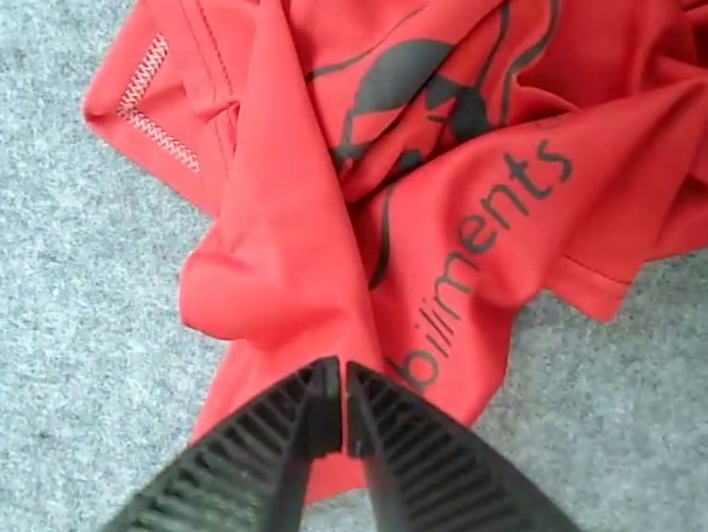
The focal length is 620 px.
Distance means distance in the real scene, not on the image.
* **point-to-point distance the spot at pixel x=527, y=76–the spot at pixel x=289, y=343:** 0.111 meters
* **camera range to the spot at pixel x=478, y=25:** 0.178 meters
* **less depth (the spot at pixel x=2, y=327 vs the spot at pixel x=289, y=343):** The spot at pixel x=289, y=343
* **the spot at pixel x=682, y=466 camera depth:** 0.218 meters
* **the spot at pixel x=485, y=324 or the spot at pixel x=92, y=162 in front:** The spot at pixel x=485, y=324
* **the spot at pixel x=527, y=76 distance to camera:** 0.182 meters
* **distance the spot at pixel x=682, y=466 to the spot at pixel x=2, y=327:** 0.275 meters
